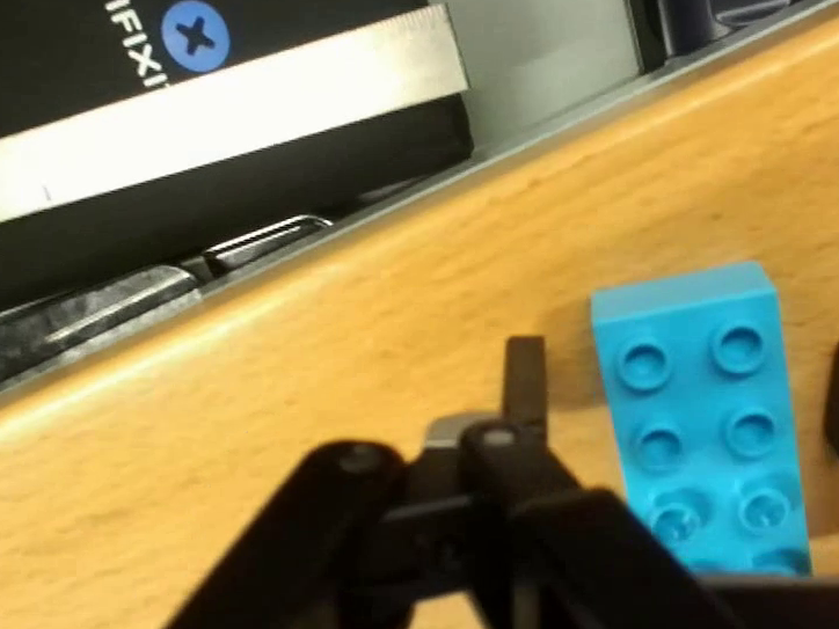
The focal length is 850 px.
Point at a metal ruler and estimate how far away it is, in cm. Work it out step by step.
Location: (192, 125)
Opposite edges: (110, 104), (135, 185)
Apparent size = √((135 - 110)² + (185 - 104)²) = 85 px
Actual size ≈ 2.7 cm
Distance = focal length × actual size / apparent size = 850 × 2.7 / 85 = 27.0 cm
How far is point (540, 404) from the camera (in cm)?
13.8
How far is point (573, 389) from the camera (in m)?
0.18
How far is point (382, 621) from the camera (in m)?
0.12
